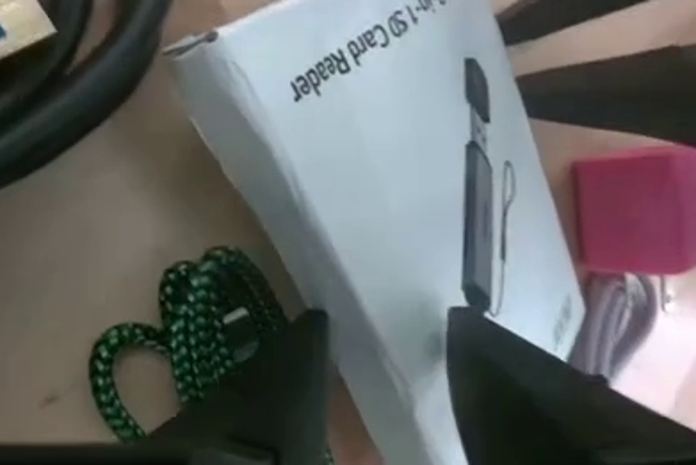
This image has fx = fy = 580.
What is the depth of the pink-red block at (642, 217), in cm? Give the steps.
True span ≈ 3.7 cm
Edge pixels: (637, 150), (648, 274)
Span in the image = sqrt((648 - 637)^2 + (274 - 150)^2) = 124 px
Depth = focal length * true span / span in the image = 580 * 3.7 / 124 = 17.3 cm
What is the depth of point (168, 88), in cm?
9.9
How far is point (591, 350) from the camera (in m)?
0.183
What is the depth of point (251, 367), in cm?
7.7
